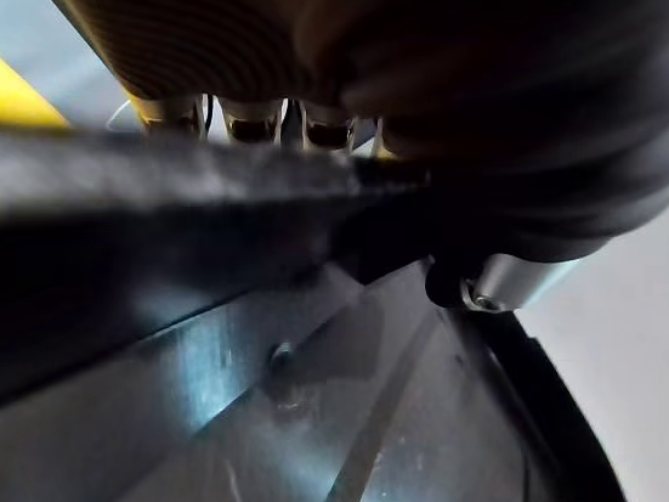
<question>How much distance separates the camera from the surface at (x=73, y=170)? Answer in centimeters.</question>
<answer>6.1 centimeters.</answer>
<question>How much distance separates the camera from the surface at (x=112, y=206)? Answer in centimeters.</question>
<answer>6.1 centimeters.</answer>
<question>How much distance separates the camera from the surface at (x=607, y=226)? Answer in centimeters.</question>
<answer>7.5 centimeters.</answer>
